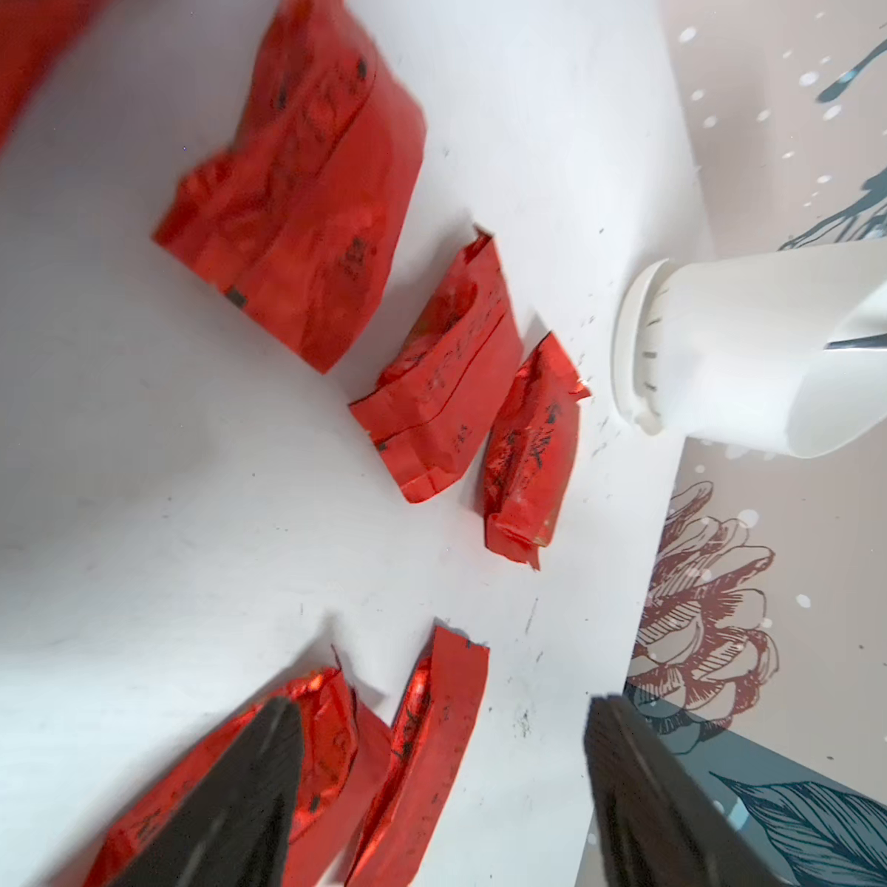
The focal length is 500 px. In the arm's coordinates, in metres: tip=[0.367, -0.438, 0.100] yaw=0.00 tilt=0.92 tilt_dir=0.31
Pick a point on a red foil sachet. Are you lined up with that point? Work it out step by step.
Red foil sachet: pixel (286, 216)
Where the gripper would land if lowered vertically: (227, 578)
Offset right in the picture ~ 0.013 m
Offset up in the picture ~ 0.093 m
Picture right, in the arm's axes = (cos(yaw), sin(yaw)) = (cos(0.00), sin(0.00)) = (1.000, 0.000)
Picture up, in the arm's axes = (-sin(yaw), cos(yaw)) = (0.000, 1.000)
Move = offset right * picture right + offset up * picture up = 0.013 * (1.000, 0.000) + 0.093 * (0.000, 1.000) = (0.013, 0.093) m
Target = tip + move = (0.367, -0.438) + (0.013, 0.093) = (0.380, -0.345) m
Length of the move = sqrt(0.013**2 + 0.093**2) = 0.094 m
Lined up (within 0.02 m)? 0.094 >= 0.02, so no
